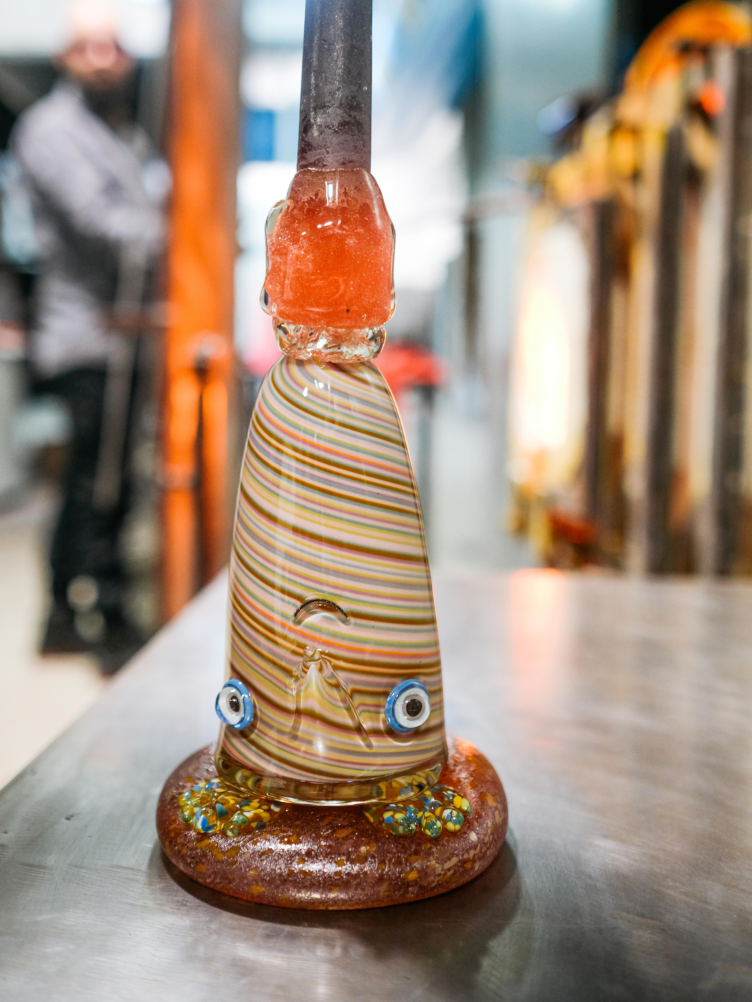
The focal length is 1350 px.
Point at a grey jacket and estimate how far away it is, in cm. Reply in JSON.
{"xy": [81, 224], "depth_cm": 335.2}
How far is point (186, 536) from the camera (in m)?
2.697
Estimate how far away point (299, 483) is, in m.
1.295
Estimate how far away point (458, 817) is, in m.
1.285
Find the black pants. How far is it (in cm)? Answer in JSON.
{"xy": [78, 507], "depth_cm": 357.2}
